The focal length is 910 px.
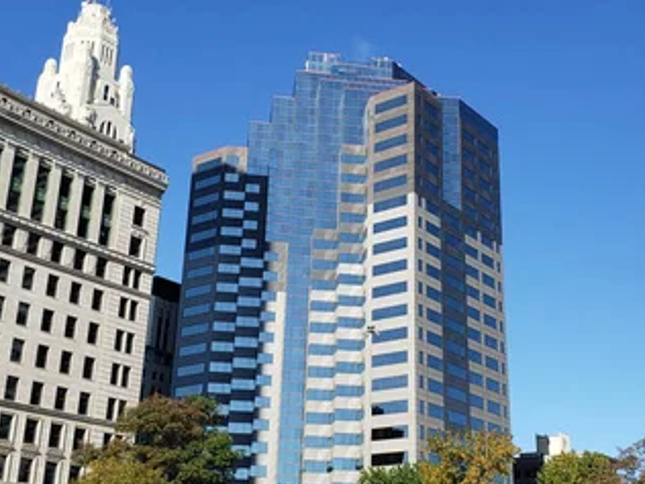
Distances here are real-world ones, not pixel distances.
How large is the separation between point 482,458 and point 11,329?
4215cm

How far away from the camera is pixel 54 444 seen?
79397mm

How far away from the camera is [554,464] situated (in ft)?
248

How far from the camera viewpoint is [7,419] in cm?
7620

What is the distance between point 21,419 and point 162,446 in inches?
467

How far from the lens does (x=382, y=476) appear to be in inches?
3120

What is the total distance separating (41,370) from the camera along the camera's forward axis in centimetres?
7968

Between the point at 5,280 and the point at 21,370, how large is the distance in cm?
776

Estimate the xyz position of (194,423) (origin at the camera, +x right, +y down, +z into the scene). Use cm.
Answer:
(-1056, 1509, 7649)

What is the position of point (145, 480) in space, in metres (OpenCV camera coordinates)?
(-11.10, 15.05, 58.21)

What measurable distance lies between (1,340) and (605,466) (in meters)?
50.4

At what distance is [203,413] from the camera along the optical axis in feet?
256

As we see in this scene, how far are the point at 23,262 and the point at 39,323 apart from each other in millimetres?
5533

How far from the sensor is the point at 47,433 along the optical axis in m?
78.9

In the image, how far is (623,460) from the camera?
70402mm

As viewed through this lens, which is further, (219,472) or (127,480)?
(219,472)

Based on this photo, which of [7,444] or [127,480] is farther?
[7,444]

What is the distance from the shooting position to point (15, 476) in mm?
75253

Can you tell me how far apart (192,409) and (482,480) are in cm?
2822

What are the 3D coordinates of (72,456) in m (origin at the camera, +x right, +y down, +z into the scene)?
(-21.36, 18.33, 79.23)

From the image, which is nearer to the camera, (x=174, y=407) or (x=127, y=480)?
(x=127, y=480)
